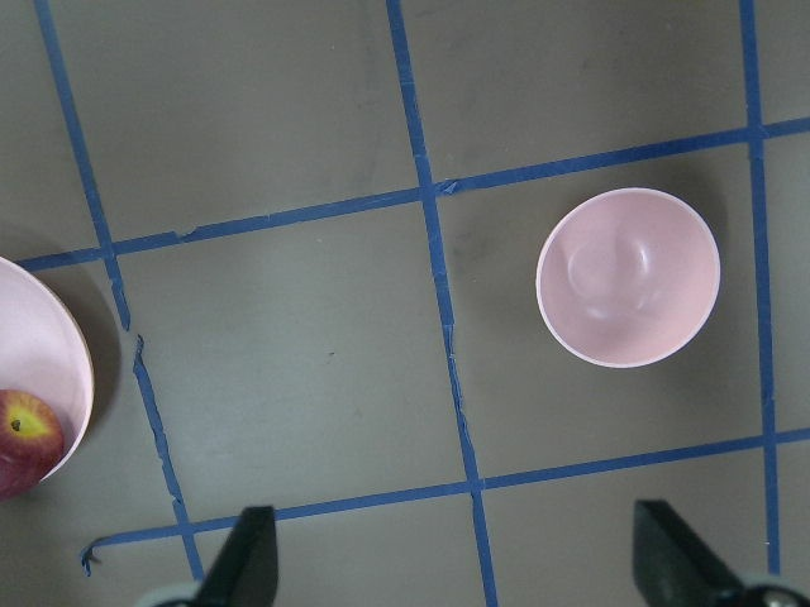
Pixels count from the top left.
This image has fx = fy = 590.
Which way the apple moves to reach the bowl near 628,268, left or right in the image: right.
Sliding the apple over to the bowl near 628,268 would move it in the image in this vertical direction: up.
